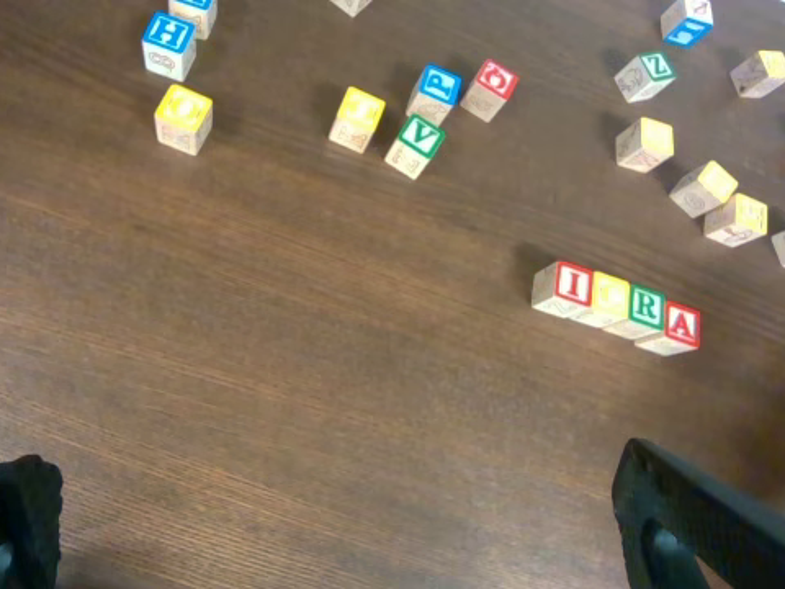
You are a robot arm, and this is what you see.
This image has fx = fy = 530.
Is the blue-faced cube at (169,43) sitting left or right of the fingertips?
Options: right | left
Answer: left
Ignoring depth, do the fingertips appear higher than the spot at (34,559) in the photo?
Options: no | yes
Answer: yes
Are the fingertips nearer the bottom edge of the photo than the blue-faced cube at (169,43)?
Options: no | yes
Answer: yes
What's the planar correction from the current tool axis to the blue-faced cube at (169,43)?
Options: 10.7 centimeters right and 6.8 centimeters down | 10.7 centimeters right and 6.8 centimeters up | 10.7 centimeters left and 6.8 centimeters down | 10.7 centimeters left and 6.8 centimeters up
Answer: 10.7 centimeters left and 6.8 centimeters up
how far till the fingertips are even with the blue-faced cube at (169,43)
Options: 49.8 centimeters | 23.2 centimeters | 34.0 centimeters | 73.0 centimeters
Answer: 34.0 centimeters
